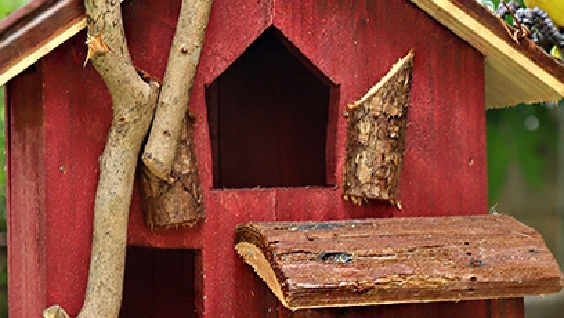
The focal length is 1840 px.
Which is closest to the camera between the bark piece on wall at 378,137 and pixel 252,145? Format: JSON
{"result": "bark piece on wall at 378,137"}
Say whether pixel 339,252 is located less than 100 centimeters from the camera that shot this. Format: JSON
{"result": true}
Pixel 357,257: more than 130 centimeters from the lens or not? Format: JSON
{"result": false}
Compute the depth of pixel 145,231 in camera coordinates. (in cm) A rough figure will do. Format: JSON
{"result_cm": 66}
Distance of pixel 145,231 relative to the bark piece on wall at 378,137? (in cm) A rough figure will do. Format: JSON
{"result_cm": 9}
